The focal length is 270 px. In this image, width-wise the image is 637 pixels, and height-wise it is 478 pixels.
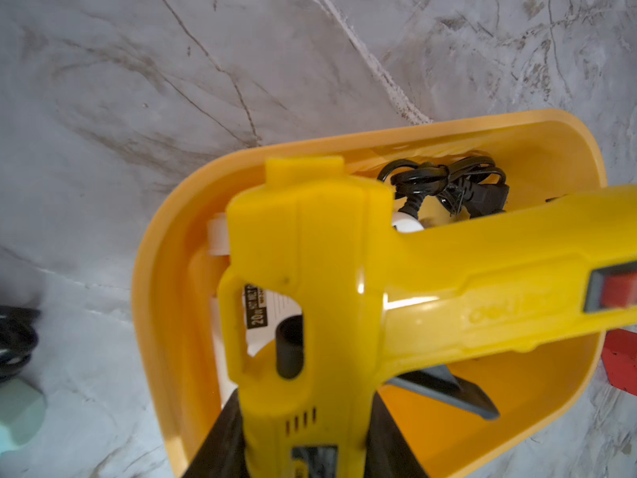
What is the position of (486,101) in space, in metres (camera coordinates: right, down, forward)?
(0.124, -0.095, 0.209)

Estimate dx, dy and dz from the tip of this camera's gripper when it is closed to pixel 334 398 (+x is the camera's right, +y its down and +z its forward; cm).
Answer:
(0.8, -1.9, -3.3)

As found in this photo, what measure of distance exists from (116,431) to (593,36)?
440 mm

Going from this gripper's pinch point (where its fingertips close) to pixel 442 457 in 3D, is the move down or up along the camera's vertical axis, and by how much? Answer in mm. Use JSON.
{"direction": "down", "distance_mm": 59}

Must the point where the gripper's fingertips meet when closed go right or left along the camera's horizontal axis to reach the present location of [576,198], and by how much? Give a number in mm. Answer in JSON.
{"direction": "right", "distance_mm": 75}

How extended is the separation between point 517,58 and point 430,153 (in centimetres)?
15.0

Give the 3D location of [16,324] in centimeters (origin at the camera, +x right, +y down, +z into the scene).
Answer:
(-13.3, 3.5, 11.0)

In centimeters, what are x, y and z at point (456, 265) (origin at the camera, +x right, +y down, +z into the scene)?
(3.2, 0.6, 6.4)

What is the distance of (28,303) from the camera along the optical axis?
0.12 meters

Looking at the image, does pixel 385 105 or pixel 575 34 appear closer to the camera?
pixel 385 105

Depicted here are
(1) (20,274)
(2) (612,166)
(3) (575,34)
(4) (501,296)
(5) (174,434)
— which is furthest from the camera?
(2) (612,166)

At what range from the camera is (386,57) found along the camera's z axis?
17.7 cm

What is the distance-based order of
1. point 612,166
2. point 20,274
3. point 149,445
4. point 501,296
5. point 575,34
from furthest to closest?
1. point 612,166
2. point 575,34
3. point 149,445
4. point 20,274
5. point 501,296

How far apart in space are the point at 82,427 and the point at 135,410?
0.083ft

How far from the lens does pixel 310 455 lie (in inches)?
2.45

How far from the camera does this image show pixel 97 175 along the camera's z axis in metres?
0.13

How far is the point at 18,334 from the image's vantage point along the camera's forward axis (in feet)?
0.36

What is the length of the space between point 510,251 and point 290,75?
142 mm

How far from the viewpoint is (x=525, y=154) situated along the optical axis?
170 millimetres

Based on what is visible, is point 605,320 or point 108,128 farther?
point 108,128

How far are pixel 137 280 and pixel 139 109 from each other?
0.09 m

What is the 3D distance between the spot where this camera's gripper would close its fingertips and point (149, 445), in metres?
0.12

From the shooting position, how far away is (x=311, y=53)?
160 mm

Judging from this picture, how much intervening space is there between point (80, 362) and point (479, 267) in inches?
7.09

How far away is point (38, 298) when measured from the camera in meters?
0.12

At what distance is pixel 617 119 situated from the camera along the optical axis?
0.872 ft

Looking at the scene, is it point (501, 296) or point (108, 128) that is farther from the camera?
point (108, 128)
